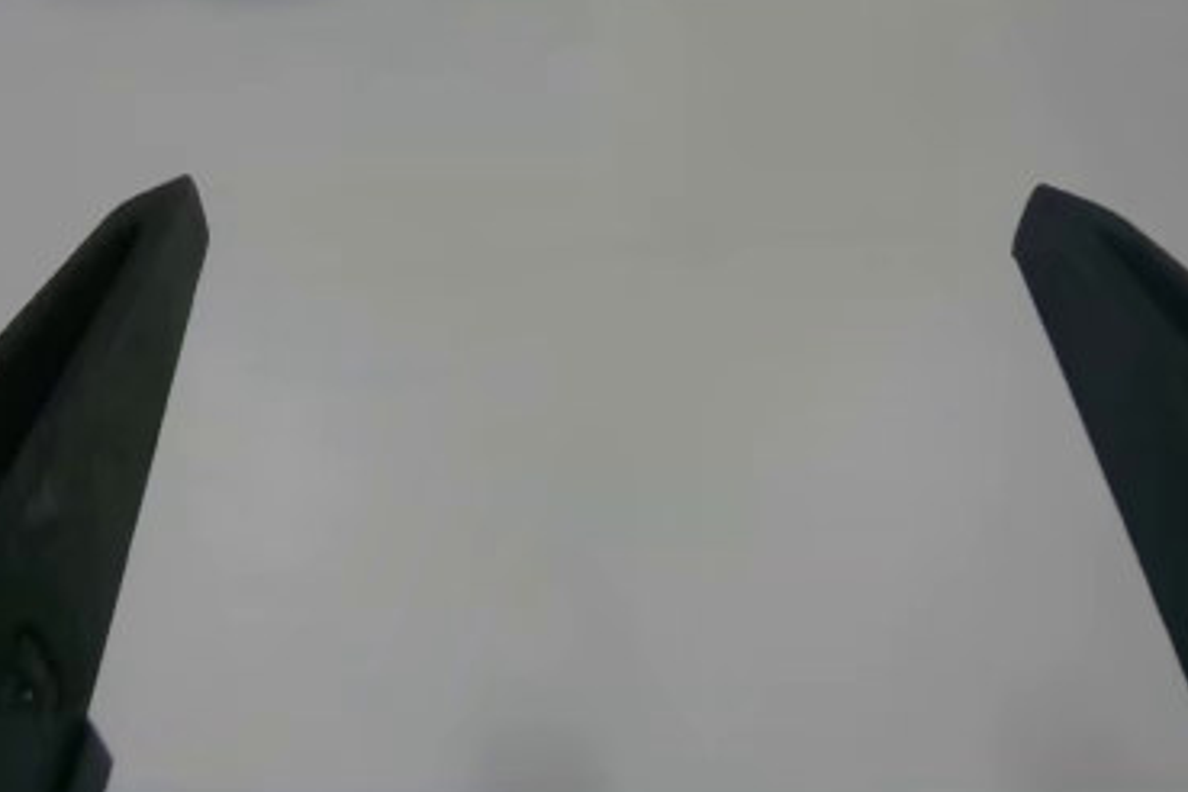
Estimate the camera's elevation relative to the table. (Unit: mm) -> The camera is at 225 mm.
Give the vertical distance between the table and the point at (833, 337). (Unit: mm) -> It's 0 mm up.
